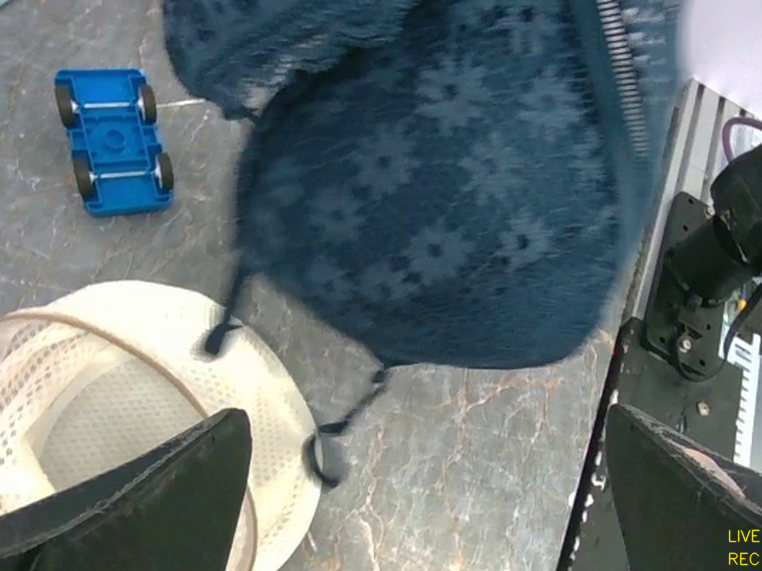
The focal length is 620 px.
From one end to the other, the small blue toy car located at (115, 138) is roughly 10.0 centimetres.
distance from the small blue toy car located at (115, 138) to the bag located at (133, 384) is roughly 16.8 centimetres
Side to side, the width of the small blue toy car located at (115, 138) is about 5.4 centimetres.
